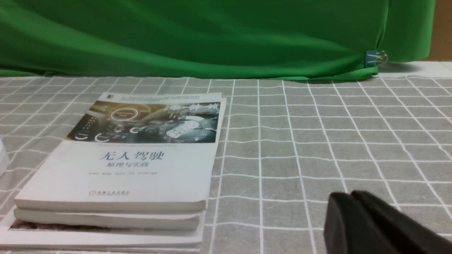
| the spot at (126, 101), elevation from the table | 38 mm |
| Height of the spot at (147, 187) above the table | 36 mm |
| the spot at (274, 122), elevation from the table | 0 mm |
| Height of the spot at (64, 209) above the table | 28 mm |
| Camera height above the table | 259 mm |
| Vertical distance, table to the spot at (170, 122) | 36 mm |
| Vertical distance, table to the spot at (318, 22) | 106 mm |
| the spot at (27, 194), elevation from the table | 37 mm |
